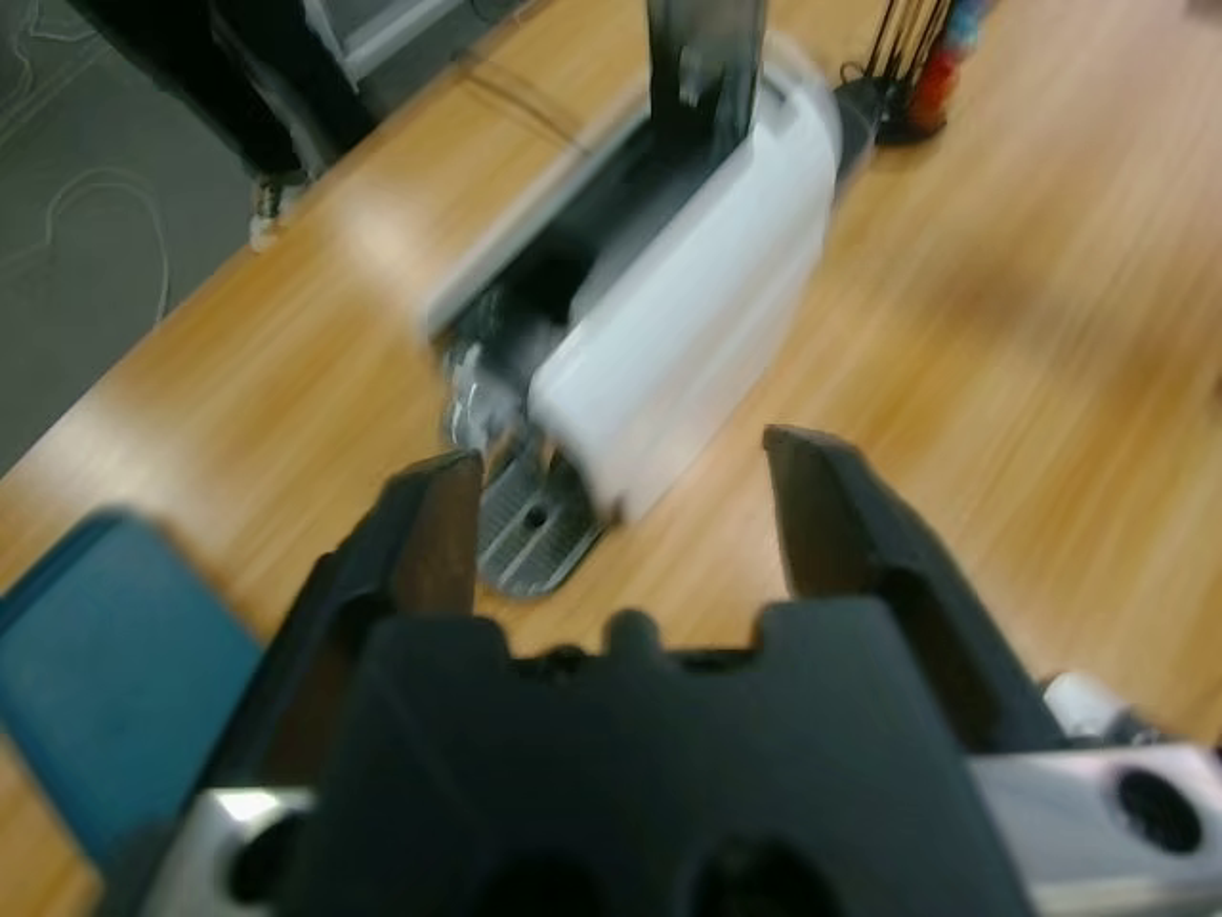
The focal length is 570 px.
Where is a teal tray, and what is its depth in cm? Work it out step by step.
Position in the image: (105, 660)
Opposite edges: (24, 760), (214, 591)
Apparent size = √((214 - 24)² + (760 - 591)²) = 254 px
Actual size ≈ 16.6 cm
Distance = focal length · actual size / apparent size = 570 · 16.6 / 254 = 37.3 cm
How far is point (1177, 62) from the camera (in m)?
0.513
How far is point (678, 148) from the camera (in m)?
0.224
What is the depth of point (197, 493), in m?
0.422
